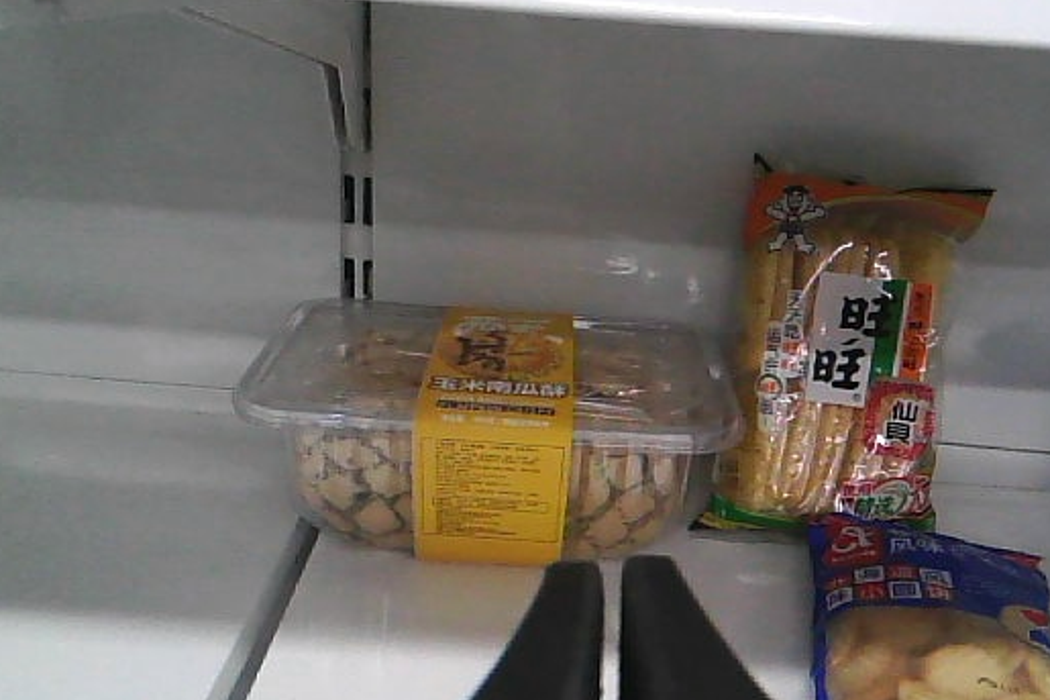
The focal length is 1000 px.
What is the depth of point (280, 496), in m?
0.560
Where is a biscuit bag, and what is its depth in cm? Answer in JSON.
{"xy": [847, 260], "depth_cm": 53.7}
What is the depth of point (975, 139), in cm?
55.8
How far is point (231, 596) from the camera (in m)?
0.476
